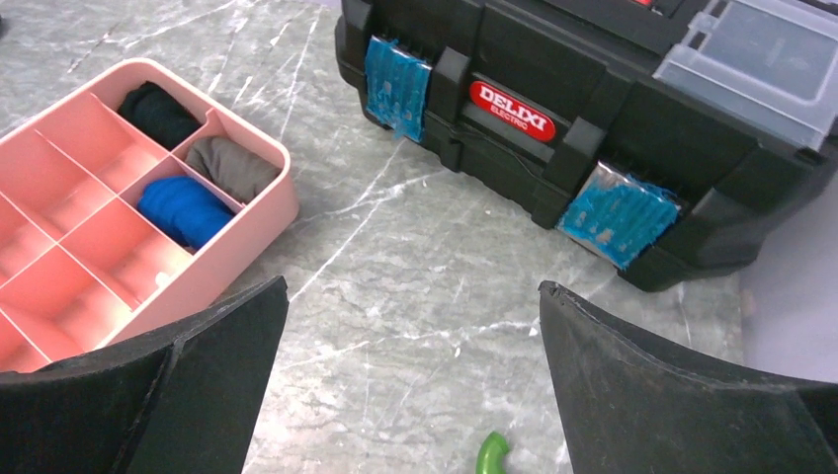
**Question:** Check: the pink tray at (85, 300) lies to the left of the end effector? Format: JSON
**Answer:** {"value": true}

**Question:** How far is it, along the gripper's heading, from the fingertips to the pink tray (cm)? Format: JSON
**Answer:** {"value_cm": 13.1}

